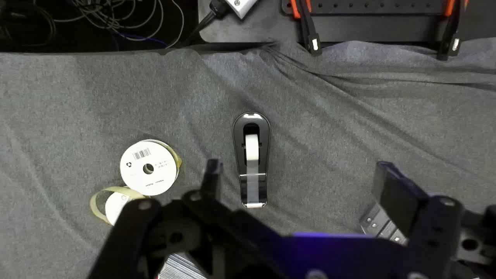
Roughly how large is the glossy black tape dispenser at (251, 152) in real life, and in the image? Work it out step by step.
Physical span: about 15.8 cm
Edges: (251, 111), (251, 208)
Span in the image = 208 - 111 = 97 px
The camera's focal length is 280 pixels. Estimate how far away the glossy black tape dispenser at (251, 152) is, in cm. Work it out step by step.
Depth = focal length * physical span / span in the image = 280 * 15.8 / 97 = 45.6 cm
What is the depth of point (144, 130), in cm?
51.2
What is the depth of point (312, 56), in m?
0.48
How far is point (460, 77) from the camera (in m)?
0.49
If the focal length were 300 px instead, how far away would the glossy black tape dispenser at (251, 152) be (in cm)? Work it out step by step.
Depth = focal length * physical span / span in the image = 300 * 15.8 / 97 = 48.9 cm
